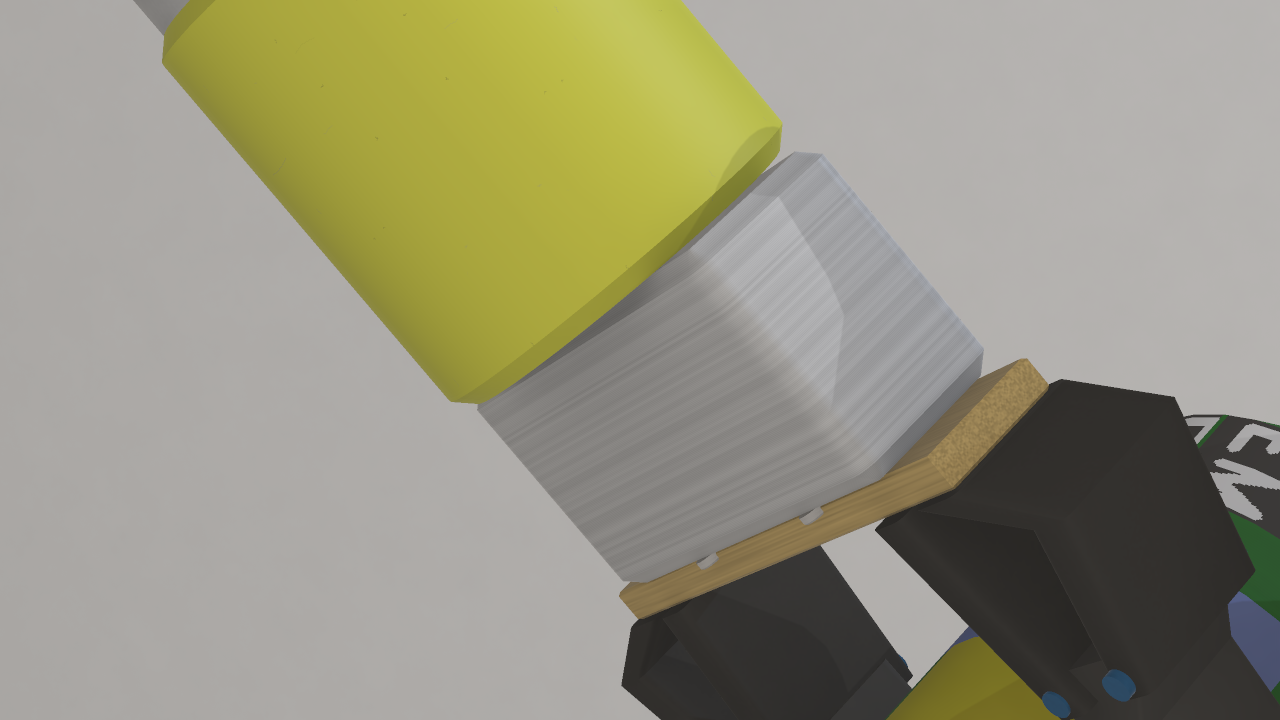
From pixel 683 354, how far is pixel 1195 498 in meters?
0.075

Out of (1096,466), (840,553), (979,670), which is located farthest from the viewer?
(840,553)

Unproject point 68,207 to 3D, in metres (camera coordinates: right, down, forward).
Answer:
(-0.688, -0.184, 3.518)

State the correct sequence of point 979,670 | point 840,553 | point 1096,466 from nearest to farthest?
point 1096,466 → point 979,670 → point 840,553

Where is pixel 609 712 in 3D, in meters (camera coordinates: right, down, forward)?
(-0.035, 0.404, 3.347)

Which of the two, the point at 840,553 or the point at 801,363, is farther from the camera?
the point at 840,553

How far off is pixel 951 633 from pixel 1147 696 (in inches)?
110.54

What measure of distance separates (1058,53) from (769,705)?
8.699 ft

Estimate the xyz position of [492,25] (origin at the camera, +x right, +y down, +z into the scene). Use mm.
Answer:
(-21, -47, 411)

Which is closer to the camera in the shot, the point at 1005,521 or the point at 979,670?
the point at 1005,521

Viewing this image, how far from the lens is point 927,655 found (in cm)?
320.2

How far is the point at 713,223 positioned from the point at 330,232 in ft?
0.189

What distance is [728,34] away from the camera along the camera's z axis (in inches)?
125.79

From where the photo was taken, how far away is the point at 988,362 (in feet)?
10.292

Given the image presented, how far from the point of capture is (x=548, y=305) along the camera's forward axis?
41.6 cm

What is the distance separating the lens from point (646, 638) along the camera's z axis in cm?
48.8

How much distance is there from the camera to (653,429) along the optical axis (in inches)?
17.31

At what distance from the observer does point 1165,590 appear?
39.9 cm

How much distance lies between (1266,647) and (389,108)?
0.505 feet

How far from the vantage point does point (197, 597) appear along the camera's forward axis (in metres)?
3.521

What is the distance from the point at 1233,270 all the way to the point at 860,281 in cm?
268.2

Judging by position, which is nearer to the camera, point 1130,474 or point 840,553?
point 1130,474

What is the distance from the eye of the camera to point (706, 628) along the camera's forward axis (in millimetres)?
474
